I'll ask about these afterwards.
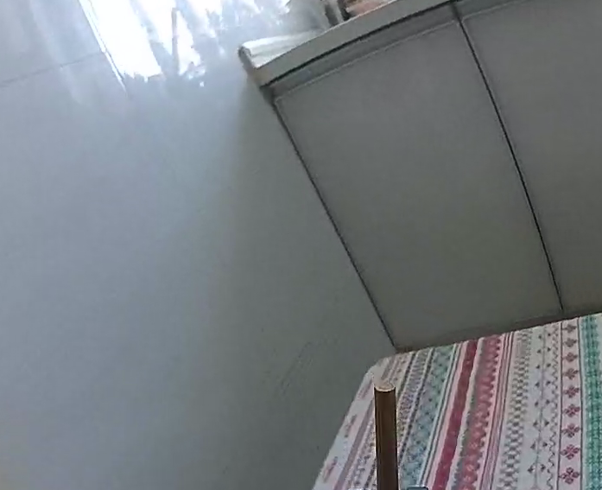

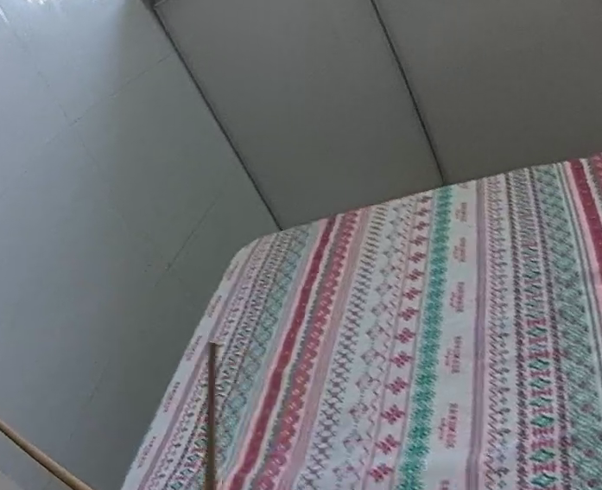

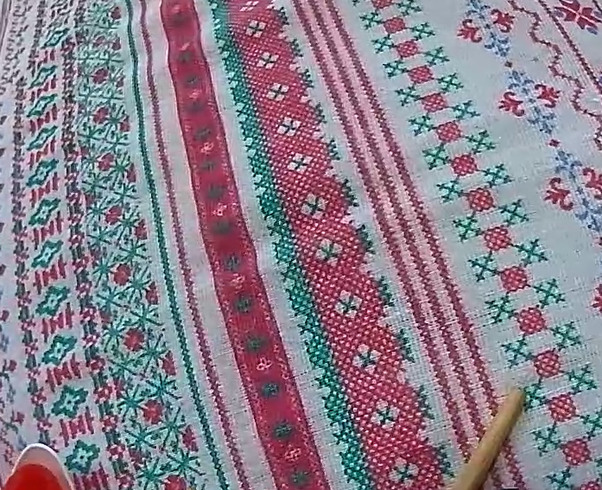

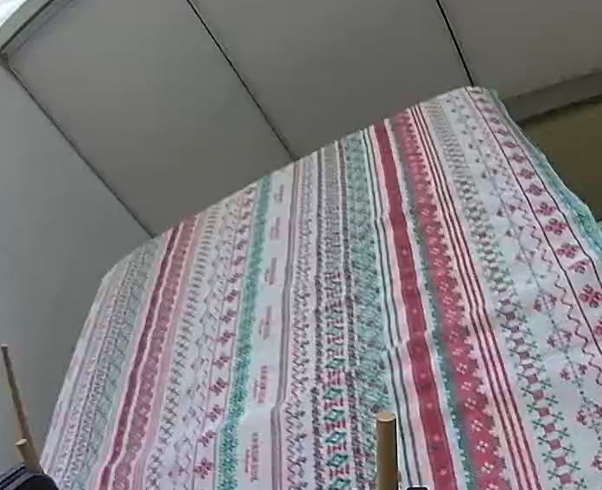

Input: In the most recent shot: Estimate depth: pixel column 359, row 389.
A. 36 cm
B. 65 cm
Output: A
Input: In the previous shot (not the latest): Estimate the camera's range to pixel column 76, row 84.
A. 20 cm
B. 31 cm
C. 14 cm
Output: A
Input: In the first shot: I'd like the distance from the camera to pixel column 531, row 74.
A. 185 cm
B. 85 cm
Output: B
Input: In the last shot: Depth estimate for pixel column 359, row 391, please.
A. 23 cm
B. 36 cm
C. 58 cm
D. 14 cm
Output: B
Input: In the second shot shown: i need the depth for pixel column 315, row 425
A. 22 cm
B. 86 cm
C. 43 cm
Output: C
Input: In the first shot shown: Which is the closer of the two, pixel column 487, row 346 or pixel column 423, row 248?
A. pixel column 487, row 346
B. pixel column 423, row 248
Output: A
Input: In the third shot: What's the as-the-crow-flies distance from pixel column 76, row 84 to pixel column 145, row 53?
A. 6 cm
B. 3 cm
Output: B
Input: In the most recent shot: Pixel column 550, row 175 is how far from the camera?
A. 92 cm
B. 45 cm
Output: B
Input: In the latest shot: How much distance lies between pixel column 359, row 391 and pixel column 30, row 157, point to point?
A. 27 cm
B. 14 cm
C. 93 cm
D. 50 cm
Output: C
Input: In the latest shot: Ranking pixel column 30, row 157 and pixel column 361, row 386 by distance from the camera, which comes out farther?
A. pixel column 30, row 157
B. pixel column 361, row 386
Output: A
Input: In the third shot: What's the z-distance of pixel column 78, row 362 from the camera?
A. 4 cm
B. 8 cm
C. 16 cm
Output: C
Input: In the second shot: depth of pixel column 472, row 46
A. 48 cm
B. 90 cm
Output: B
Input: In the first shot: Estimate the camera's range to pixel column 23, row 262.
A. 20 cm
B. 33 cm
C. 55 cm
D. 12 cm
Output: C
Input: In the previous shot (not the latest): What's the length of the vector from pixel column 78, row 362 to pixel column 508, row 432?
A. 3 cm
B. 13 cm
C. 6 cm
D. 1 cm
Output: B
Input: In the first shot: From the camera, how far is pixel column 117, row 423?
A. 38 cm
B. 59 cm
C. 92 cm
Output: B
